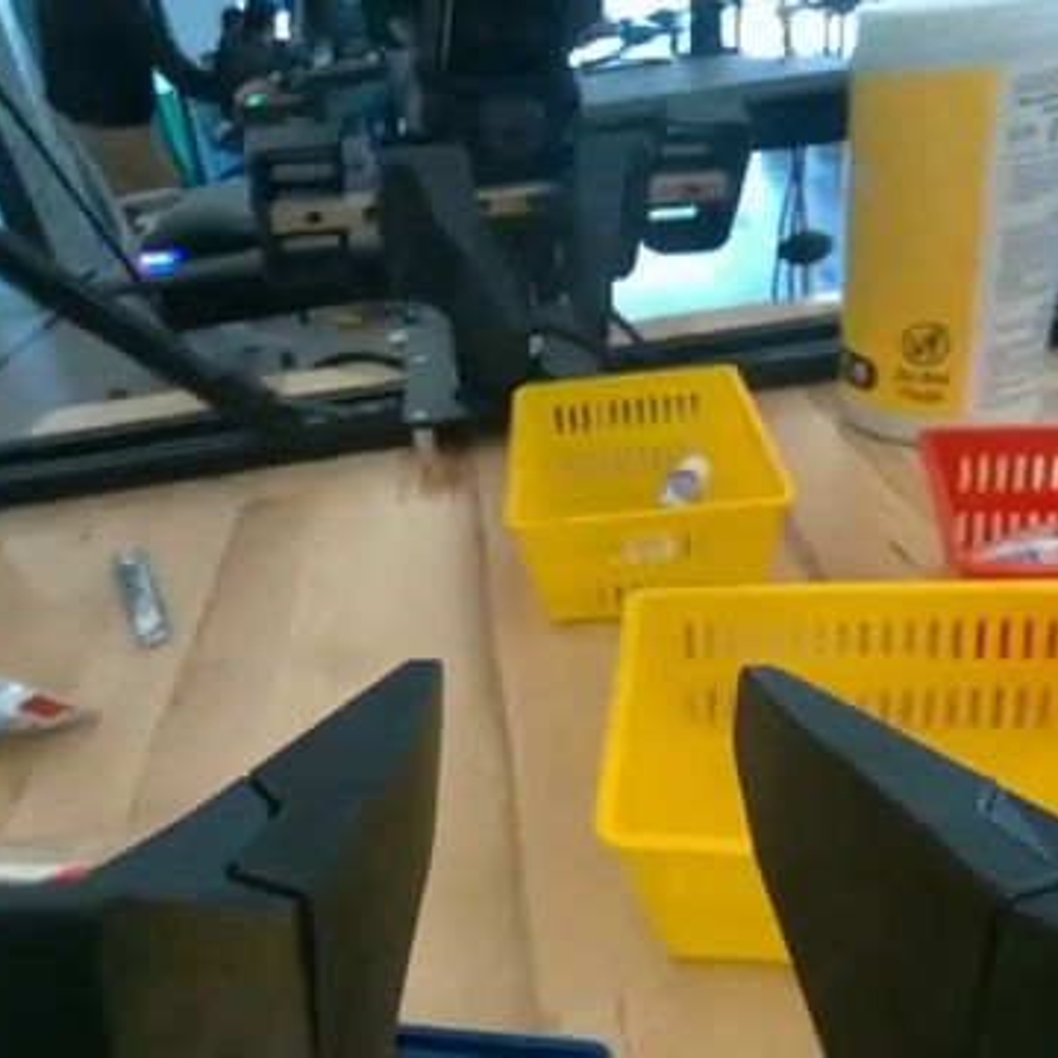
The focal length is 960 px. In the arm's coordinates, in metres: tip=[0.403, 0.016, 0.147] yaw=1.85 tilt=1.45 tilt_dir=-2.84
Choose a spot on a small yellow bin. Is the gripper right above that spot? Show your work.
Small yellow bin: pixel (606, 430)
Going straight down, the gripper lands: below the picture
Offset right in the picture ~ 0.018 m
Offset up in the picture ~ 0.380 m
Picture right, in the arm's axes = (cos(yaw), sin(yaw)) = (cos(1.85), sin(1.85)) = (-0.276, 0.961)
Picture up, in the arm's axes = (-sin(yaw), cos(yaw)) = (-0.961, -0.276)
Move = offset right * picture right + offset up * picture up = 0.018 * (-0.276, 0.961) + 0.380 * (-0.961, -0.276) = (-0.370, -0.088) m
Goal = tip + move = (0.403, 0.016) + (-0.370, -0.088) = (0.033, -0.072) m
Length of the move = sqrt((-0.370)**2 + (-0.088)**2) = 0.380 m
Lined up (within 0.02 m)? 0.380 >= 0.02, so no
